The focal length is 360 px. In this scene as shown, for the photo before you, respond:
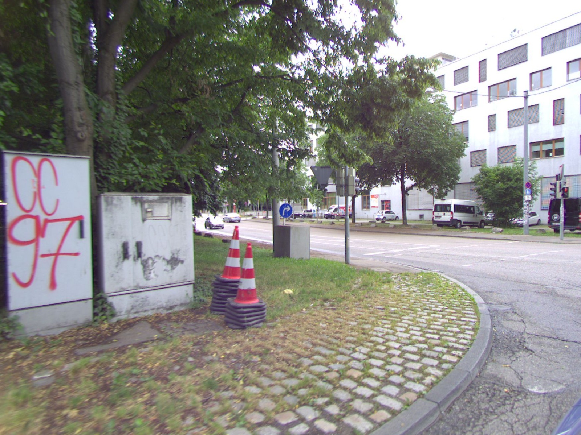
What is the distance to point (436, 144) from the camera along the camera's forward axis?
2902 centimetres

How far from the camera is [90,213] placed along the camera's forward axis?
4443mm

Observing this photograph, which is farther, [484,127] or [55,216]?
[484,127]

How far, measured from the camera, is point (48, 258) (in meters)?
4.20

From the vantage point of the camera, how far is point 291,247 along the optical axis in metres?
13.2

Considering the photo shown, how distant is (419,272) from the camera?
946 centimetres

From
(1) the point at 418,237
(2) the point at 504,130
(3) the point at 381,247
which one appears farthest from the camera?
(2) the point at 504,130

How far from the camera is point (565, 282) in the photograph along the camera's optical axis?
795 centimetres

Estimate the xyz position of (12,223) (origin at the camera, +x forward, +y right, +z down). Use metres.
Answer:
(4.00, -2.96, 0.07)

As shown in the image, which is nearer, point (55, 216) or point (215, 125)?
point (55, 216)

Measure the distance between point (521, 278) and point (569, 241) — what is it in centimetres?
1357

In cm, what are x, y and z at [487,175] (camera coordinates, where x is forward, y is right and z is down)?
(2875, 1613, -328)

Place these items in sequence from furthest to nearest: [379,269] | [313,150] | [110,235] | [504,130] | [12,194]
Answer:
1. [504,130]
2. [379,269]
3. [313,150]
4. [110,235]
5. [12,194]

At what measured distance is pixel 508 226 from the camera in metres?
28.1

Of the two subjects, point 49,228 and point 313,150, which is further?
point 313,150

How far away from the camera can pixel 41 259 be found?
417cm

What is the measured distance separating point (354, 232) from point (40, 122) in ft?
85.4

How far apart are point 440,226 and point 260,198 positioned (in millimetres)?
22899

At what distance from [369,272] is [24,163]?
7.27 metres

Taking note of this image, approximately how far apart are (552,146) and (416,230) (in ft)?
70.0

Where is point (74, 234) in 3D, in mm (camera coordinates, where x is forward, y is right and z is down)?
(4359, -2519, 189)

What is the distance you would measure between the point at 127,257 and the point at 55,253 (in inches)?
29.7

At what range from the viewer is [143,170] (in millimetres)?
5908
